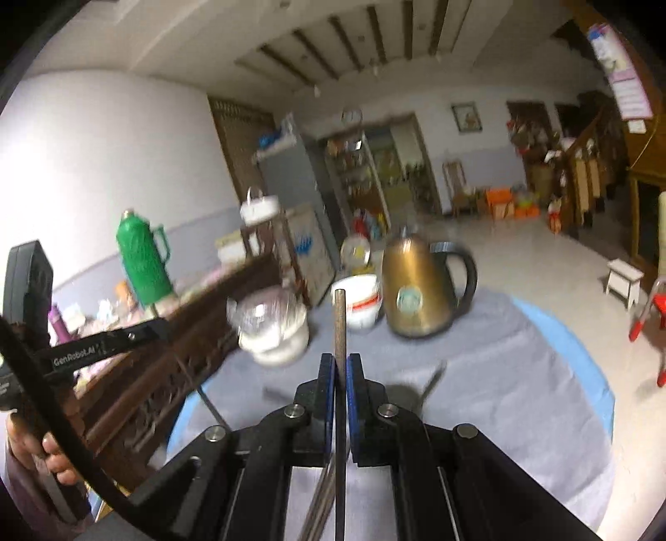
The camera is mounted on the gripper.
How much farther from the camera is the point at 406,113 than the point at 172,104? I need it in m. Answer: Approx. 2.05 m.
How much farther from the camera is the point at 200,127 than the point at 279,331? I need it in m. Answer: Approx. 1.36 m.
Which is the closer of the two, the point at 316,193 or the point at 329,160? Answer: The point at 316,193.
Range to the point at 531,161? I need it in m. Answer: Approx. 3.24 m.
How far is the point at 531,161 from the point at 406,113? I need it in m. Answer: Approx. 2.52 m.
